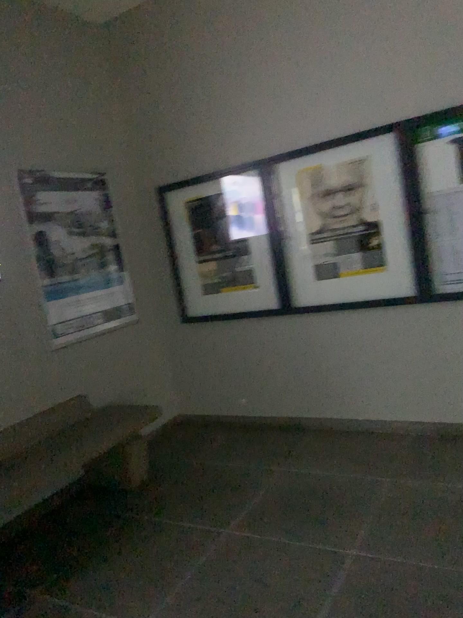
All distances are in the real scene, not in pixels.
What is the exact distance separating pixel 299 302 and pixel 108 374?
1.52 m

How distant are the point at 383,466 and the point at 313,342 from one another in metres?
1.01

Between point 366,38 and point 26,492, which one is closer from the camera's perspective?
point 26,492

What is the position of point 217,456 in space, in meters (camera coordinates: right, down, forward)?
(-0.09, 1.08, 3.60)

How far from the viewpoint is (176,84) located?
3906 millimetres

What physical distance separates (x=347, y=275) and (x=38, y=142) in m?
2.30

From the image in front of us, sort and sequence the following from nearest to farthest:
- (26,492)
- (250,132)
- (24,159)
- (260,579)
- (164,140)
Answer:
1. (260,579)
2. (26,492)
3. (24,159)
4. (250,132)
5. (164,140)

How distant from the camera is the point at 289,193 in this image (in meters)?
3.59

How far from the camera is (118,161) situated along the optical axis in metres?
4.11

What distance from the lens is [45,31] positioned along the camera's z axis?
11.9ft

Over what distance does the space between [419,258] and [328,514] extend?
164 centimetres

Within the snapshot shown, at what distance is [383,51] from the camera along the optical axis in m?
3.12

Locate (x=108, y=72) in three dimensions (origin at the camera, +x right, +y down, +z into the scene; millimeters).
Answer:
(-954, -1798, 4027)

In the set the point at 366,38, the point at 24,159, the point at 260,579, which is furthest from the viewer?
the point at 24,159

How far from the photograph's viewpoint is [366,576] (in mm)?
2137

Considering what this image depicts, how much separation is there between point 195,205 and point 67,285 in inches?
45.5

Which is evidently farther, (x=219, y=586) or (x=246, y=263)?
(x=246, y=263)

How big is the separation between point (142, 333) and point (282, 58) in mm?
2278

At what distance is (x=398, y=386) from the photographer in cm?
347

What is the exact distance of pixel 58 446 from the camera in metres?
2.97

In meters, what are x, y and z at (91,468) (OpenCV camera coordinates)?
(-0.95, 1.14, 3.52)

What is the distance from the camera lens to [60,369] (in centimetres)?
348

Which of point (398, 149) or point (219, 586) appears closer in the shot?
point (219, 586)
